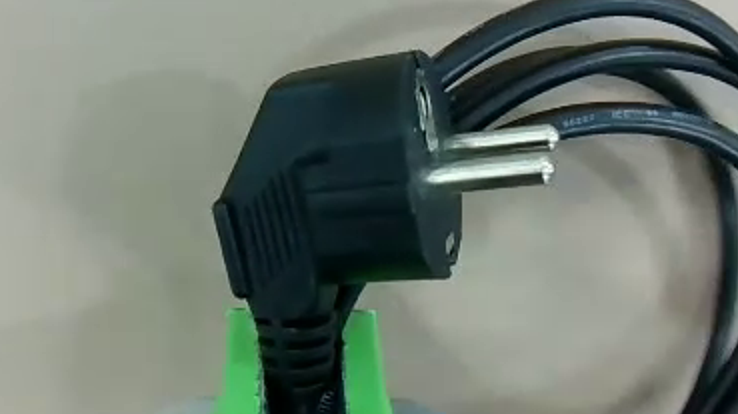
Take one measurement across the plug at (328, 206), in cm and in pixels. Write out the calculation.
True span: about 3.5 cm
Endpoints: (248, 137), (411, 278)
Span in pixels = sqrt((411 - 248)^2 + (278 - 137)^2) = 216 px
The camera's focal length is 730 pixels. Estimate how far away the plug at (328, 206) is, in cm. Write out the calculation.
Depth = focal length * true span / span in pixels = 730 * 3.5 / 216 = 11.8 cm
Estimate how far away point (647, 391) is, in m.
0.182
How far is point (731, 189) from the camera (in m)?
0.171
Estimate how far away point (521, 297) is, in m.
0.177
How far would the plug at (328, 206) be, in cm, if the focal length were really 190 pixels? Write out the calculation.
Depth = focal length * true span / span in pixels = 190 * 3.5 / 216 = 3.1 cm
